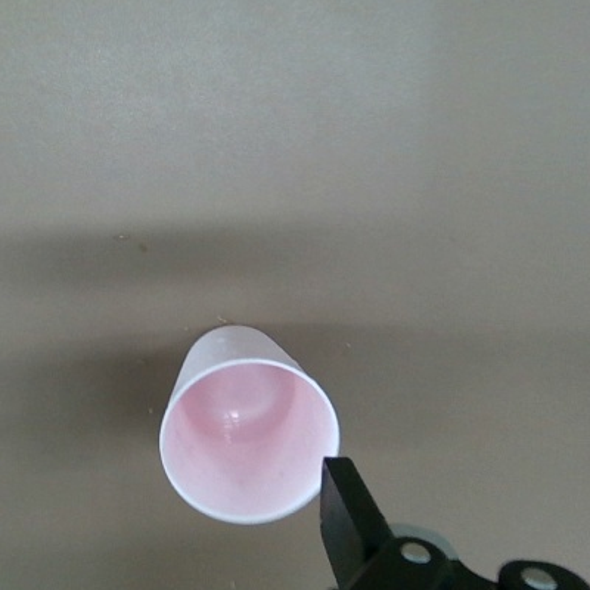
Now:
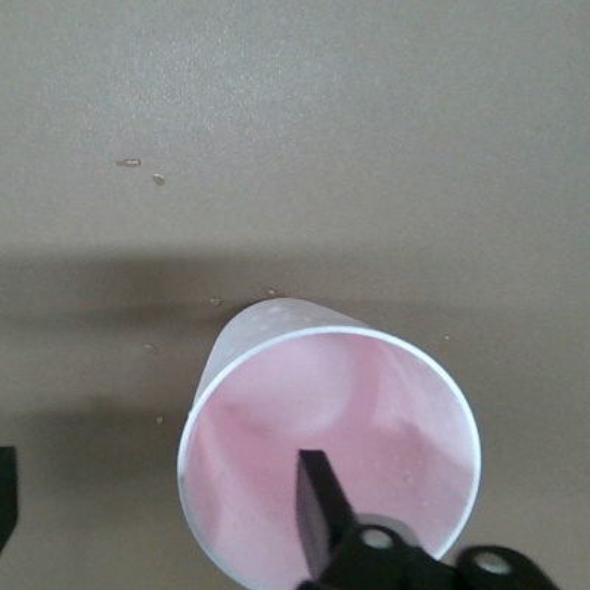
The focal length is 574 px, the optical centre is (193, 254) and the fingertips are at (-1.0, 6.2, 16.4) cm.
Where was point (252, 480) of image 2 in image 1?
[212, 449]
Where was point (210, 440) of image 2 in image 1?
[183, 421]
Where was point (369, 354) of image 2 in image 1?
[288, 381]
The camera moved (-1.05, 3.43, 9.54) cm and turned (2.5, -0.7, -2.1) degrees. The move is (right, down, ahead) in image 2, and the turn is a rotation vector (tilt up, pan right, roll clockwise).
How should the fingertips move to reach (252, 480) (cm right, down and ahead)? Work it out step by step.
Match in image 1: (212, 449)
Lens distortion: small
Without the rotation = (212, 449) rotated by (-2.5, 0.7, 2.1) degrees = (212, 478)
Parallax in x = 212 − 252 = -40 px
Pixels from centre = 212 − 193 = 19 px
Depth = (focal length × move right − pixels from centre × move ahead) ÷ parallax = (574 × (-1.05) − 19 × 9.54) ÷ (-40) = (-602.7 − 181.26) ÷ (-40) = -783.96 ÷ (-40) = 19.6 cm
Right of the camera = (x − centre x) × depth ÷ focal length = (252 − 193) × 19.6 ÷ 574 = 2.0 cm
Down from the camera = (y − centre y) × depth ÷ focal length = (480 − 254) × 19.6 ÷ 574 = 7.7 cm
From the fingertips = (right, down, depth) − fingertips = (2.0, 7.7, 19.6) − (-1.0, 6.2, 16.4) = (3.0, 1.5, 3.2) cm
Would closing now pinch that exact spot? no
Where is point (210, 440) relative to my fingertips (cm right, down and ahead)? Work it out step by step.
Match in image 1: (183, 421)
Lens distortion: small
Without the rotation = (183, 421) rotated by (-2.5, 0.7, 2.1) degrees = (183, 448)
Parallax in x = 183 − 210 = -27 px
Pixels from centre = 183 − 193 = -10 px
Depth = (focal length × move right − pixels from centre × move ahead) ÷ parallax = (574 × (-1.05) − (-10) × 9.54) ÷ (-27) = (-602.7 − (-95.4)) ÷ (-27) = -507.3 ÷ (-27) = 18.8 cm
Right of the camera = (x − centre x) × depth ÷ focal length = (210 − 193) × 18.8 ÷ 574 = 0.6 cm
Down from the camera = (y − centre y) × depth ÷ focal length = (440 − 254) × 18.8 ÷ 574 = 6.1 cm
From the fingertips = (right, down, depth) − fingertips = (0.6, 6.1, 18.8) − (-1.0, 6.2, 16.4) = (1.6, -0.1, 2.4) cm
Would closing now pinch that exact spot? no
